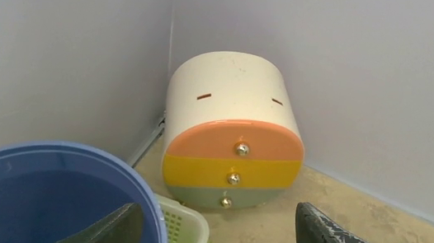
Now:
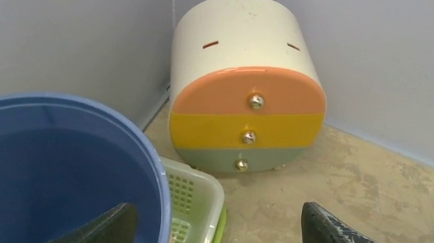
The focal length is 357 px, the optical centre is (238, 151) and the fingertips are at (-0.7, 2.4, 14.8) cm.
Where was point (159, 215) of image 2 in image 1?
out of view
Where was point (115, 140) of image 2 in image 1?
[117, 183]
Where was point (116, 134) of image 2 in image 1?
[119, 178]
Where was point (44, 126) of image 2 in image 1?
[56, 168]
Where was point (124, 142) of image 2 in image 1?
[124, 184]
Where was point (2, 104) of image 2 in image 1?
[23, 149]
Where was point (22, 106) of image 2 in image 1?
[40, 152]
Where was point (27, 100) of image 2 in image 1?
[44, 147]
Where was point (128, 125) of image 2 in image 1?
[129, 171]
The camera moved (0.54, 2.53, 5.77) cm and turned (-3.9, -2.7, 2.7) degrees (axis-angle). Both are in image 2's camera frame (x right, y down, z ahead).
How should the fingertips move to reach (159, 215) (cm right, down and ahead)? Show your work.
Match in image 1: out of view, so can't triangulate
Depth ≈ 29.5 cm
Right of the camera = (x - centre x) × depth / focal length = (159 - 238) × 29.5 / 357 = -6.5 cm
Down from the camera = (y - centre y) × depth / focal length = (215 - 151) × 29.5 / 357 = 5.3 cm
From the fingertips = (right, down, depth) - fingertips = (-6.5, 5.3, 29.5) - (-0.7, 2.4, 14.8) = (-5.8, 2.9, 14.7) cm
Between the fingers? no
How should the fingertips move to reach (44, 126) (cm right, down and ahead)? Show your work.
Match in image 1: (56, 168)
Lens distortion: small
Without the rotation = (56, 168) rotated by (3.9, 2.7, -2.7) degrees = (77, 152)
Shift in x = 77 - 44 = 33 px
Pixels from centre = 77 - 238 = -161 px
Depth = (focal length × move right - pixels from centre × move ahead) / shift = (357 × 0.54 - (-161) × 5.77) / 33 = (192.78 - (-928.97)) / 33 = 1121.75 / 33 = 34.0 cm
Right of the camera ≈ -18.7 cm
Down from the camera ≈ -2.4 cm
From the fingertips = (right, down, depth) - fingertips = (-18.7, -2.4, 34.0) - (-0.7, 2.4, 14.8) = (-18.0, -4.8, 19.2) cm
Between the fingers? no
